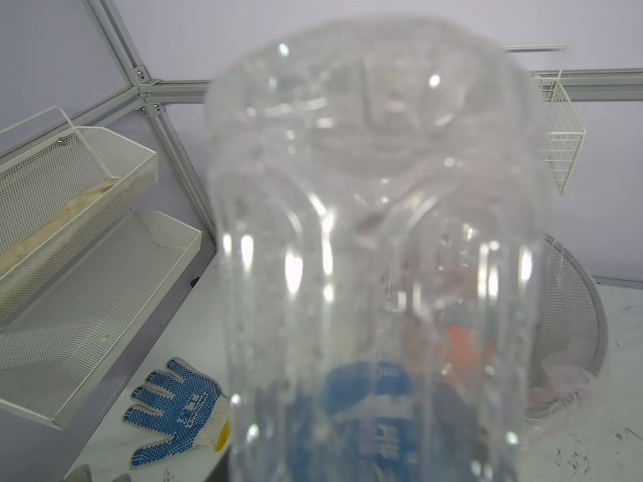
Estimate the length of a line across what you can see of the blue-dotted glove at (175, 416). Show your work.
True span ~ 15.1 cm
Opposite edges: (166, 370), (183, 451)
Span in the image = sqrt((183 - 166)**2 + (451 - 370)**2) = 83 px
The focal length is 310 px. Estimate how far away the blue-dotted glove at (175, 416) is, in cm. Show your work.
Distance = focal length * true span / span in the image = 310 * 15.1 / 83 = 56.4 cm
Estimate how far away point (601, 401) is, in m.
0.501
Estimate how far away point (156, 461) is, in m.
0.505
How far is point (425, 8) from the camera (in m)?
0.443
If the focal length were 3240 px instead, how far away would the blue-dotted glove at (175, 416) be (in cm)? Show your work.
Distance = focal length * true span / span in the image = 3240 * 15.1 / 83 = 589.4 cm
